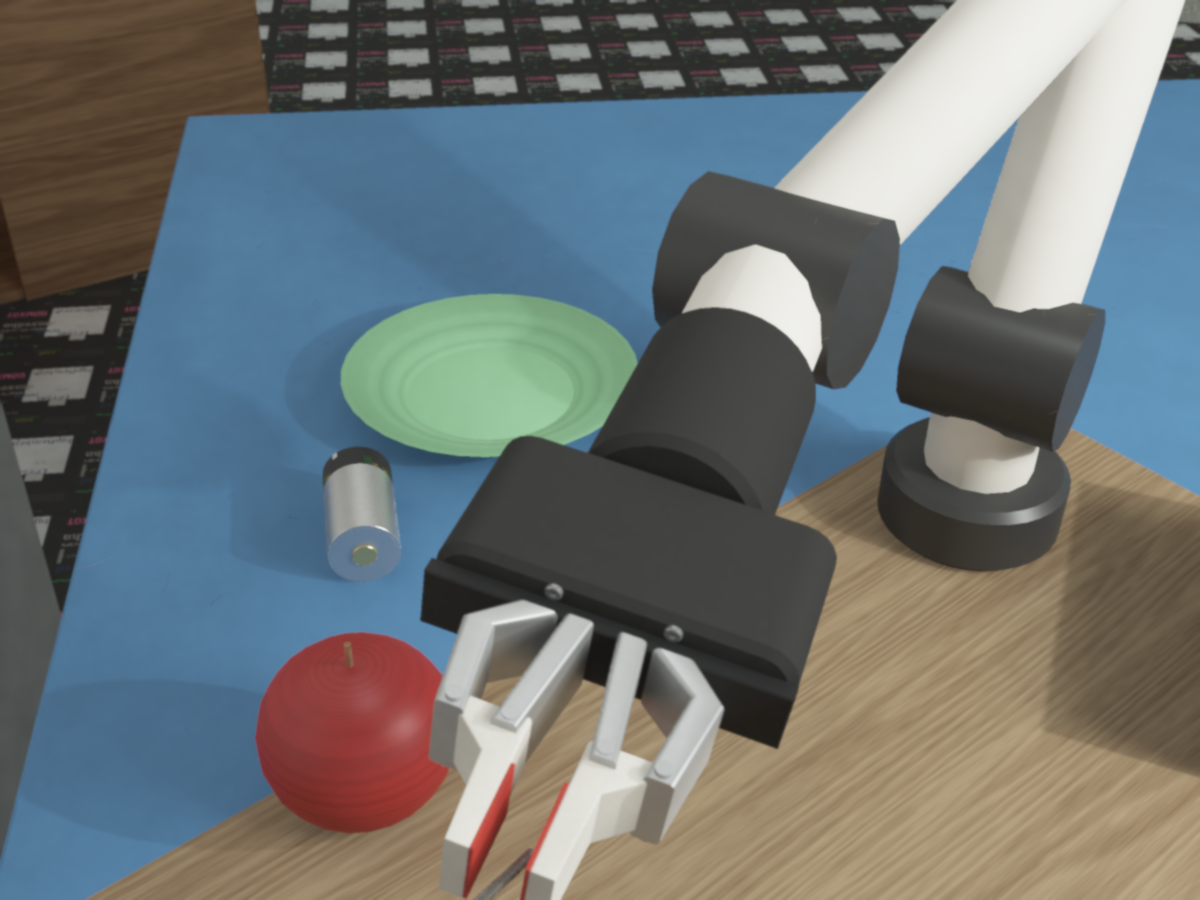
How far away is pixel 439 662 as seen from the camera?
613 mm

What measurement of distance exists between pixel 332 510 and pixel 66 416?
1.48 metres

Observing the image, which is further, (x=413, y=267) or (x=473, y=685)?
(x=413, y=267)

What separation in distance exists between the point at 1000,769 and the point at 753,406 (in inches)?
8.79

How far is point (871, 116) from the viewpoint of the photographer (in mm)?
542

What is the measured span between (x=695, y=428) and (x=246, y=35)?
77.98 inches

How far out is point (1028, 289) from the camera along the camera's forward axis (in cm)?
61.3

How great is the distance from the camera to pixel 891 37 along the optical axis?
10.595 ft

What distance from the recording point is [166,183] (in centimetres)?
226.0

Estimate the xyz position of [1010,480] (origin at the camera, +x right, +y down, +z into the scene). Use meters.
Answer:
(0.187, 0.014, 0.654)

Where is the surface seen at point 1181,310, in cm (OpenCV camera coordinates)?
(35.0, -8.4, 86.2)

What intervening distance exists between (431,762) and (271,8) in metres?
3.11

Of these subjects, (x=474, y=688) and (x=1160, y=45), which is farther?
(x=1160, y=45)

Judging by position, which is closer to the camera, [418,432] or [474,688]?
[474,688]

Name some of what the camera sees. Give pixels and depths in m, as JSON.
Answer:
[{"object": "battery", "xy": [360, 515], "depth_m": 0.640}]

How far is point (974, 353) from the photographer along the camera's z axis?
0.61 m

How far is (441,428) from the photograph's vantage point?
2.445 ft

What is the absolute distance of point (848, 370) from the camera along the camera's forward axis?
0.54 metres
